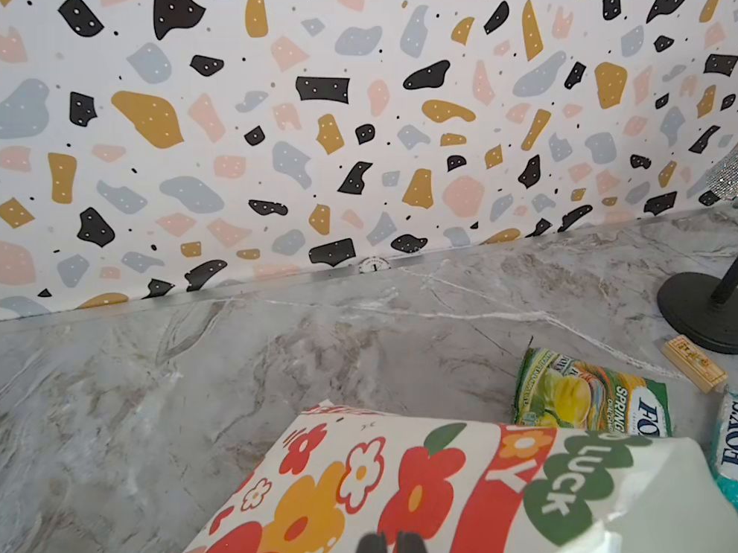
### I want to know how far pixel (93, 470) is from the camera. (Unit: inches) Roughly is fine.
About 17 in

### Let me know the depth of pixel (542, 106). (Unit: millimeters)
About 572 mm

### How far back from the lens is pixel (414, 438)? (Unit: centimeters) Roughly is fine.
About 21 cm

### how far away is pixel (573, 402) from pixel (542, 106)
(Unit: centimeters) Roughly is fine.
About 32 cm

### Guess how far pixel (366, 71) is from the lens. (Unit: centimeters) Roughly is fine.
About 49 cm

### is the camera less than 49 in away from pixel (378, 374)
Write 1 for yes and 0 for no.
1

